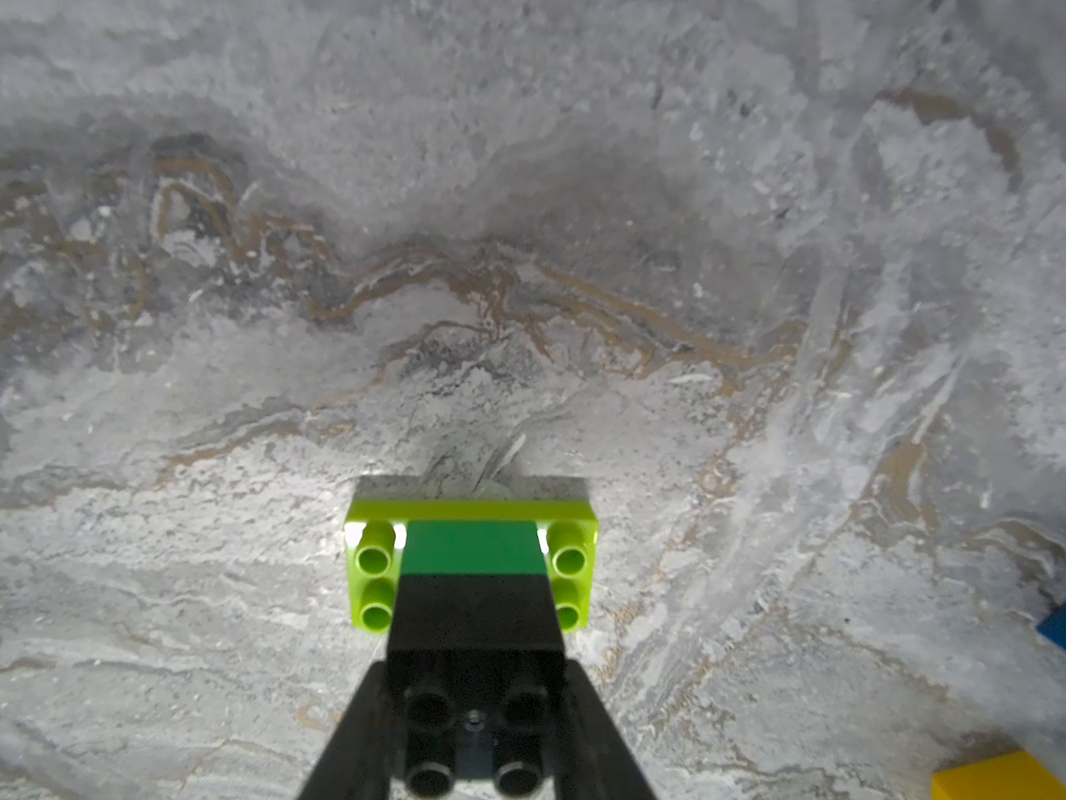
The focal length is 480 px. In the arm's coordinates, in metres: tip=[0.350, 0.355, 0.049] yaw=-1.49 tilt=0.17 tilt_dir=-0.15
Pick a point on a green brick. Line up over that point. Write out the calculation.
Green brick: pixel (472, 548)
Going straight down, the gripper lands at: (482, 690)
Gap right in the image ≈ -0.002 m
Gap up in the image ≈ 0.017 m
Image right, in the arm's axes = (cos(yaw), sin(yaw)) = (cos(-1.49), sin(-1.49)) = (0.081, -0.997)
Image up, in the arm's axes = (-sin(yaw), cos(yaw)) = (0.997, 0.081)
Move = gap right × image right + gap up × image up = -0.002 × (0.081, -0.997) + 0.017 × (0.997, 0.081) = (0.017, 0.003) m
New position = tip + move = (0.350, 0.355) + (0.017, 0.003) = (0.367, 0.358) m
Length of the move = √(0.017² + 0.003²) = 0.017 m
Lined up before moving (within 0.02 m)? 0.017 < 0.02, so yes
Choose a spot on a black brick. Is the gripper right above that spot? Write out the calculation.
Black brick: pixel (475, 614)
Going straight down, the gripper lands at: (482, 690)
Gap right in the image ≈ -0.002 m
Gap up in the image ≈ 0.015 m
Image right, in the arm's axes = (cos(yaw), sin(yaw)) = (cos(-1.49), sin(-1.49)) = (0.081, -0.997)
Image up, in the arm's axes = (-sin(yaw), cos(yaw)) = (0.997, 0.081)
Move = gap right × image right + gap up × image up = -0.002 × (0.081, -0.997) + 0.015 × (0.997, 0.081) = (0.015, 0.003) m
New position = tip + move = (0.350, 0.355) + (0.015, 0.003) = (0.365, 0.358) m
Length of the move = √(0.015² + 0.003²) = 0.015 m
Lined up (within 0.02 m)? 0.015 < 0.02, so yes
